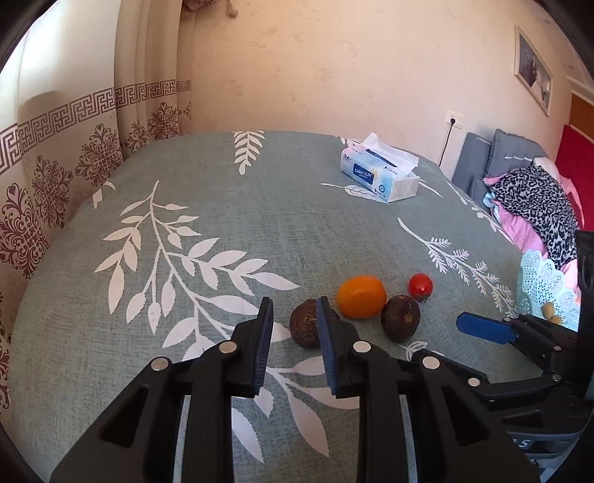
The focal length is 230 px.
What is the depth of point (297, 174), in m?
0.37
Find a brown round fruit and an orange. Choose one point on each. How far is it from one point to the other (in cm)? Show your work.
Brown round fruit: pixel (401, 314), depth ≈ 16.4 cm
Orange: pixel (362, 297), depth ≈ 17.0 cm
Difference across the image ≈ 3.6 cm
Depth difference = 17.0 - 16.4 = 0.6 cm
Straight-line distance = √(difference across the image² + depth difference²) = √(3.6² + 0.6²) = 3.6 cm
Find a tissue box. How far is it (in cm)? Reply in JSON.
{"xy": [390, 180], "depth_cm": 31.8}
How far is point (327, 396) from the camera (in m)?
0.14
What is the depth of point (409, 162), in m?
0.33
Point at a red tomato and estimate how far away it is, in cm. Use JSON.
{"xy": [419, 285], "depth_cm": 19.9}
